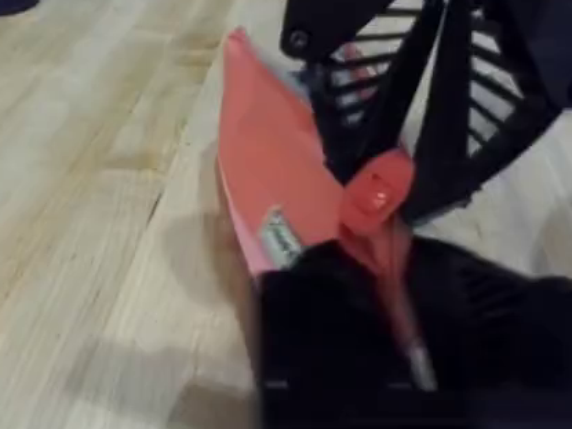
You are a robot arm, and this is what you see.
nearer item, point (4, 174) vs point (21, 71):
point (4, 174)
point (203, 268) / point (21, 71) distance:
26.6 cm
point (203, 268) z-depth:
28.9 cm
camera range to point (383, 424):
10.9 cm
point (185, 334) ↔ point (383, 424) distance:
16.6 cm
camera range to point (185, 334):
25.7 cm
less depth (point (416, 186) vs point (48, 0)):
point (416, 186)
